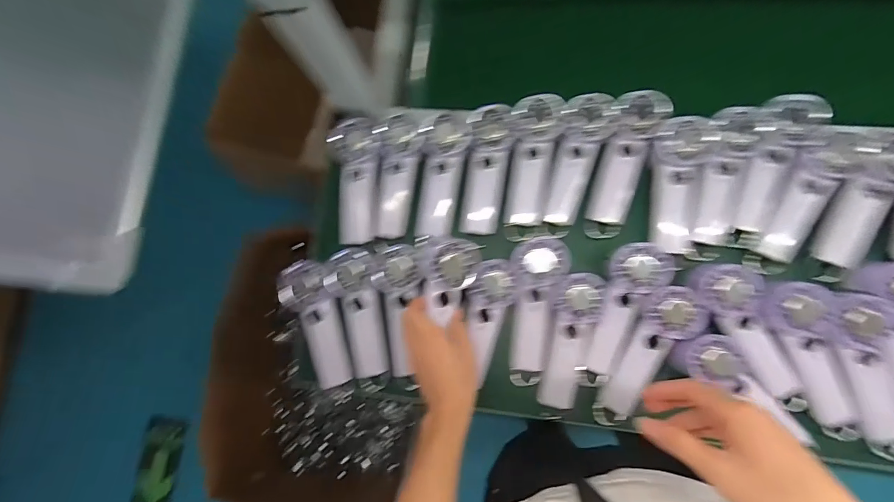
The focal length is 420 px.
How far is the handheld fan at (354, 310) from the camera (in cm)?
58.3
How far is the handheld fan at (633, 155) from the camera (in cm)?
56.3
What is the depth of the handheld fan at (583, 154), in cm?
57.0
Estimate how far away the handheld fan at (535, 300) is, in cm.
54.8
